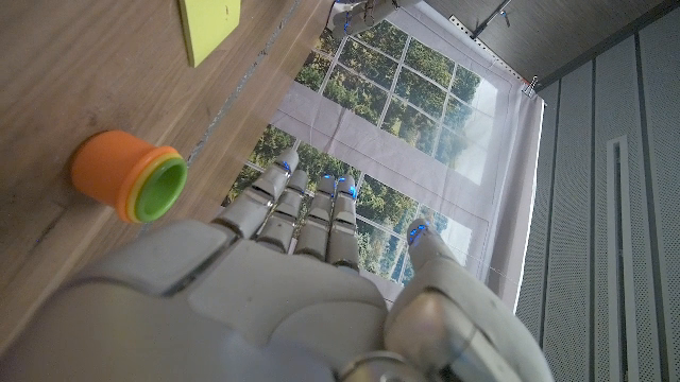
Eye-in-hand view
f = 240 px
### Point to the yellow sticky note. (Use "can't see it" if it's out of view.)
x=218, y=24

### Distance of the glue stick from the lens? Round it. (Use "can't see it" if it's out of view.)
can't see it

